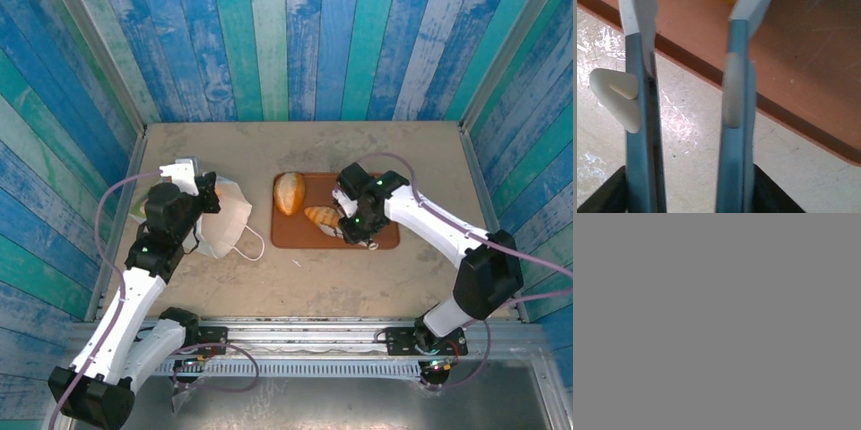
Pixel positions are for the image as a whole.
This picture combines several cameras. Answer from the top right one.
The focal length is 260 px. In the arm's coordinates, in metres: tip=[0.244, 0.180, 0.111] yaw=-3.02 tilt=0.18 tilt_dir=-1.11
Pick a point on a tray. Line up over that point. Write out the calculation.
Tray: pixel (818, 63)
Spot straight below the gripper: (697, 88)
Offset right in the image ≈ 0.082 m
Offset up in the image ≈ 0.020 m
Image right, in the arm's axes = (cos(yaw), sin(yaw)) = (cos(-3.02), sin(-3.02)) = (-0.993, -0.121)
Image up, in the arm's axes = (-sin(yaw), cos(yaw)) = (0.121, -0.993)
Move = offset right × image right + offset up × image up = 0.082 × (-0.993, -0.121) + 0.020 × (0.121, -0.993) = (-0.079, -0.030) m
New position = tip + move = (0.244, 0.180) + (-0.079, -0.030) = (0.165, 0.150) m
Length of the move = √((-0.079)² + (-0.030)²) = 0.085 m
Lined up before the move (within 0.02 m)? 0.085 ≥ 0.02, so no
